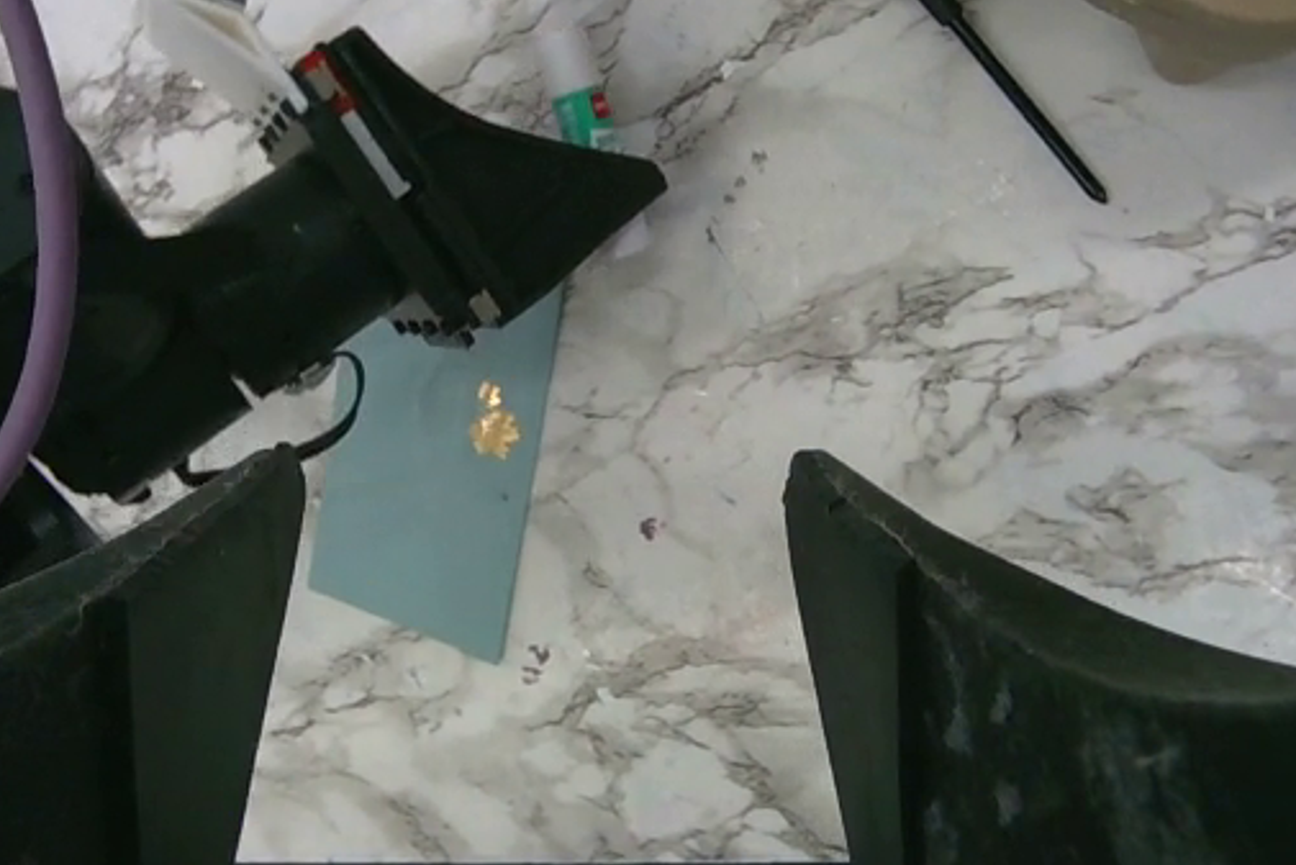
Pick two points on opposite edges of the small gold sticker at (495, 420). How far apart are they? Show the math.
Physical span ~ 3.2 cm
Opposite edges: (495, 386), (495, 458)
Span in the image = 458 - 386 = 72 px
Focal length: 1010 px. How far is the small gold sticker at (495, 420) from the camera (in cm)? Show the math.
Depth = focal length * physical span / span in the image = 1010 * 3.2 / 72 = 44.9 cm
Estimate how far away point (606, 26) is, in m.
0.42
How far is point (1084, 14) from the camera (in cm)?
34.1
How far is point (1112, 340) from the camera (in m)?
0.34
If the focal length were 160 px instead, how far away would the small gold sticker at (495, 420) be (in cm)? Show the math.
Depth = focal length * physical span / span in the image = 160 * 3.2 / 72 = 7.1 cm
